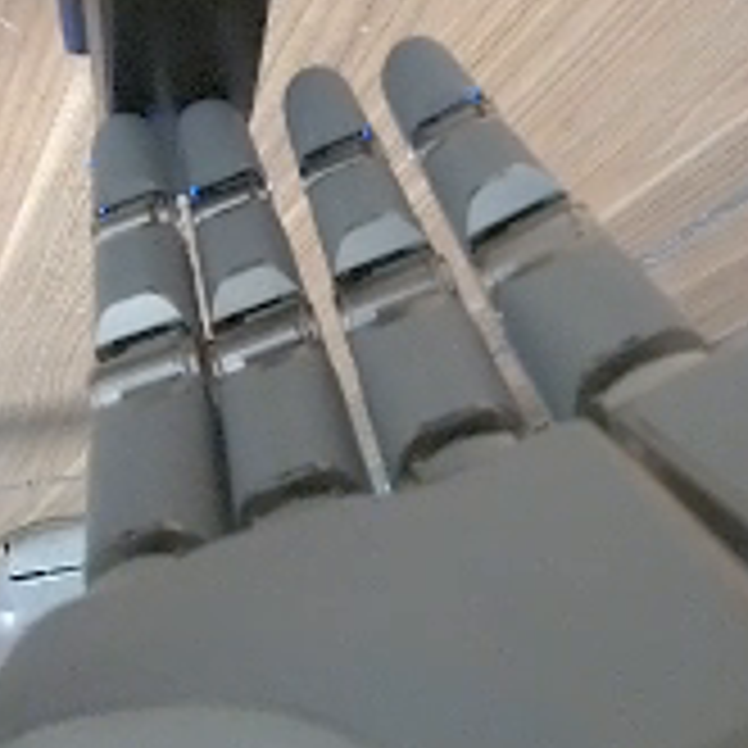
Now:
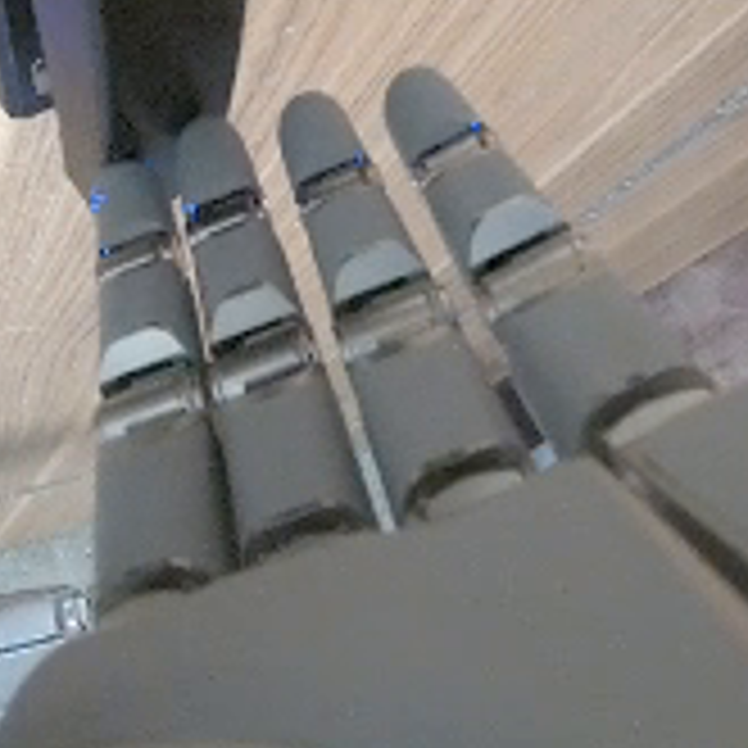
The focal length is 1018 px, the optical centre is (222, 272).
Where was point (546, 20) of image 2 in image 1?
[620, 47]
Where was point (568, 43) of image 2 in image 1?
[641, 73]
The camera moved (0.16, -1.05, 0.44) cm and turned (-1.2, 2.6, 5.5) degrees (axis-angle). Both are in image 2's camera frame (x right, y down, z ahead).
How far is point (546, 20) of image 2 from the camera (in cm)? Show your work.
In image 1: (620, 47)
Lens distortion: small, but non-square pixels can throw off triangulation
Depth ≈ 32.5 cm
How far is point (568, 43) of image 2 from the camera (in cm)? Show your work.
In image 1: (641, 73)
Lens distortion: small, but non-square pixels can throw off triangulation
Depth ≈ 34.9 cm
